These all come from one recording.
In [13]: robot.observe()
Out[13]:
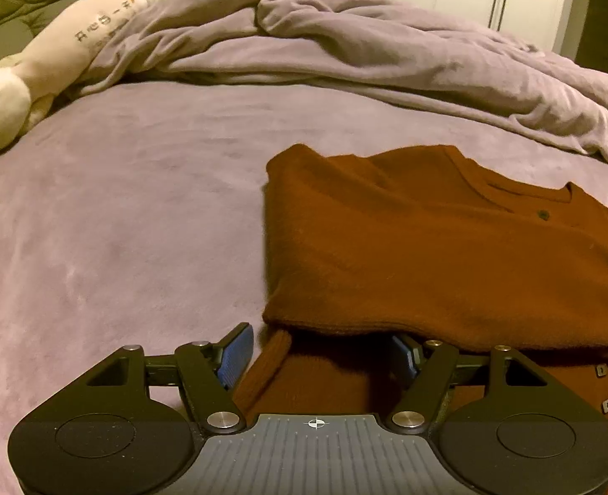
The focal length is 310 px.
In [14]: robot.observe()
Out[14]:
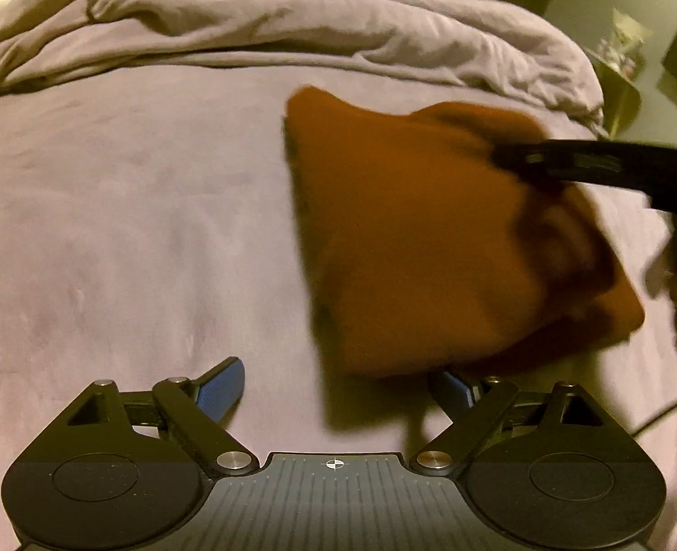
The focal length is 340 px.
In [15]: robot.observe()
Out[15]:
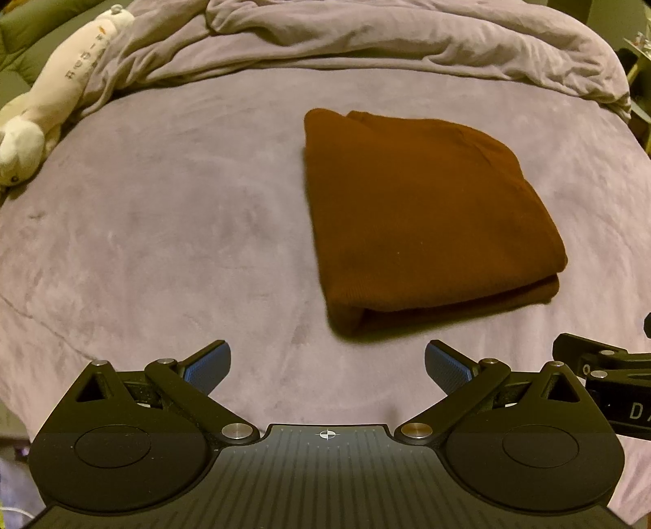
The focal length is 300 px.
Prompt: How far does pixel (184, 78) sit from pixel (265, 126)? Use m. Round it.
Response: approximately 0.33 metres

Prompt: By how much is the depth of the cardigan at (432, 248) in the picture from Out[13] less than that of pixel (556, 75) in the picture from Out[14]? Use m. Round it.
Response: 0.32 metres

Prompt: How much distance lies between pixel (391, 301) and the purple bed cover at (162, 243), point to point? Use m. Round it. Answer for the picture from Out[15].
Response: approximately 0.25 metres

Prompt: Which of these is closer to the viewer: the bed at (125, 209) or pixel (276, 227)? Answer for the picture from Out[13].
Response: pixel (276, 227)

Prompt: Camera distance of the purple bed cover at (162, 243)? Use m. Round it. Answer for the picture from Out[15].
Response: approximately 0.30 metres

